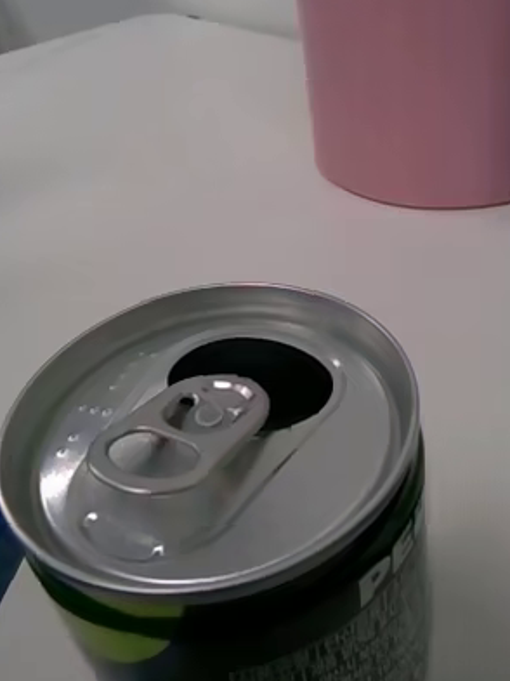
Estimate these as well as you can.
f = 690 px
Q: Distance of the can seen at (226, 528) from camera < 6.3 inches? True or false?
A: True.
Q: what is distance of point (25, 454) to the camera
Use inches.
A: 3.4 inches.
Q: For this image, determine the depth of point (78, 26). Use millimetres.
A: 999 millimetres.
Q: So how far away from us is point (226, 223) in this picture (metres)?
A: 0.346 metres.
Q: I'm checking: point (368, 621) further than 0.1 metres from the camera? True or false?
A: False.
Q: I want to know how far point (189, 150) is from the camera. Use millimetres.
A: 431 millimetres.
